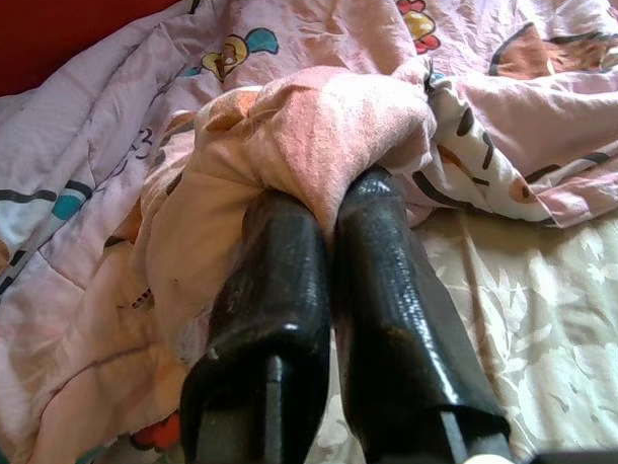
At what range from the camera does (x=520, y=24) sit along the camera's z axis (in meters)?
0.55

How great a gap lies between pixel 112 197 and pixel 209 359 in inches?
15.07

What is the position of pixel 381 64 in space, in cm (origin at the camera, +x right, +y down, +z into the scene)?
(9.1, -21.3, 51.2)

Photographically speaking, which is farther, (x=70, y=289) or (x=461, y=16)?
(x=461, y=16)

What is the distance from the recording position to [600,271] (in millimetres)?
365

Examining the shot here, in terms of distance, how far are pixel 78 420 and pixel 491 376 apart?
0.29 metres

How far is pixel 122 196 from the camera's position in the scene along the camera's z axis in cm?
40.4

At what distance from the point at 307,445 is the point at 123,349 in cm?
25.4

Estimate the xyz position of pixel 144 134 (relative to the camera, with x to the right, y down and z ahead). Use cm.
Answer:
(-19.0, -11.3, 46.5)

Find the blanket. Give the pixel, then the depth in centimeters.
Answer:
(334,124), 7.8 centimeters

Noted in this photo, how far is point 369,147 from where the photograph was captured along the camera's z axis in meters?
0.08

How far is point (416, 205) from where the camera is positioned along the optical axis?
0.39 m

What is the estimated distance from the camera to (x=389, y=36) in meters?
0.53

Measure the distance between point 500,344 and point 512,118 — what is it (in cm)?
21.0

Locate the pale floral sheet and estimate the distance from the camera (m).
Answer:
[517, 288], 0.359 m

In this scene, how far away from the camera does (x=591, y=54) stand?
490mm

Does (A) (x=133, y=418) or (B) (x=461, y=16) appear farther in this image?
(B) (x=461, y=16)

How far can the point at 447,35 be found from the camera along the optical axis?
1.811 feet

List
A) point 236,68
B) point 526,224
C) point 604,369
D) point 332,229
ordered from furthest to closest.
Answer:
point 236,68, point 526,224, point 604,369, point 332,229
